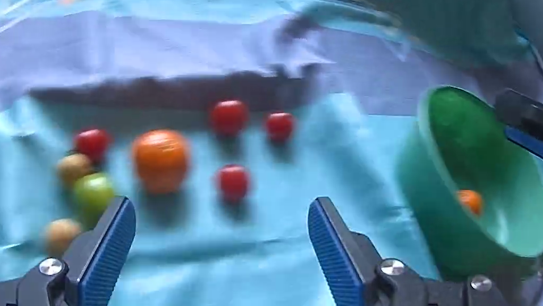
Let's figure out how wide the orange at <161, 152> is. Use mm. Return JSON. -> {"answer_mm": 39}
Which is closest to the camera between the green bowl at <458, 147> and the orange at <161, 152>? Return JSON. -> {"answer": "orange"}
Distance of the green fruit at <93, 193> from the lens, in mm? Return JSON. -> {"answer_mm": 194}
